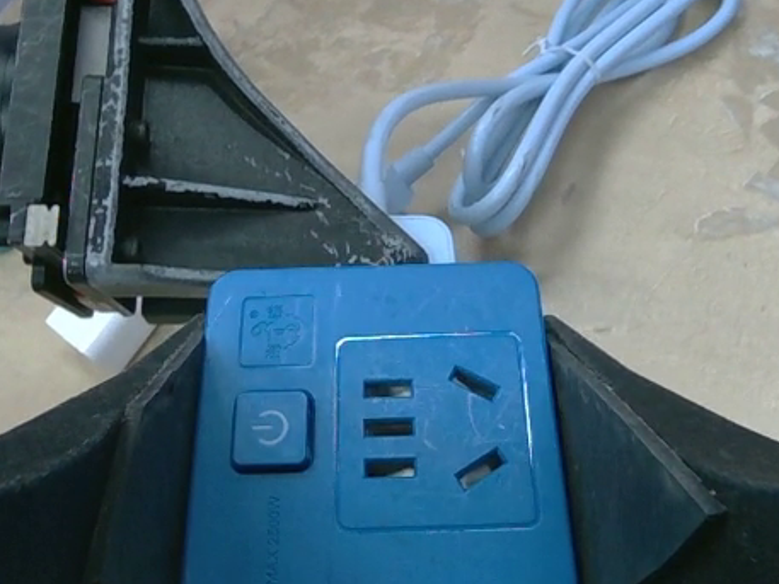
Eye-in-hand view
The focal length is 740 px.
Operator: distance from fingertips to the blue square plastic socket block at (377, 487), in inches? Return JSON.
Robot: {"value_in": 2}
